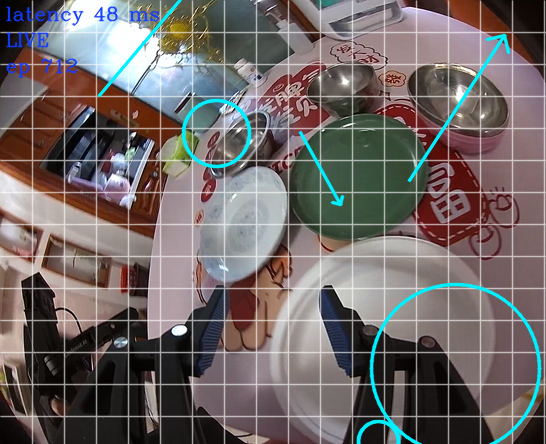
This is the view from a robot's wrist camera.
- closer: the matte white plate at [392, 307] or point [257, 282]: the matte white plate at [392, 307]
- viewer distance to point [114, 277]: 1.259 m
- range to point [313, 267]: 0.212 m
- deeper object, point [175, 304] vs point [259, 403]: point [175, 304]
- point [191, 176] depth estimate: 0.554 m
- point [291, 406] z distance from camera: 0.168 m
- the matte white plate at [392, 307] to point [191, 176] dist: 0.577 m
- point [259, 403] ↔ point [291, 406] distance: 0.068 m
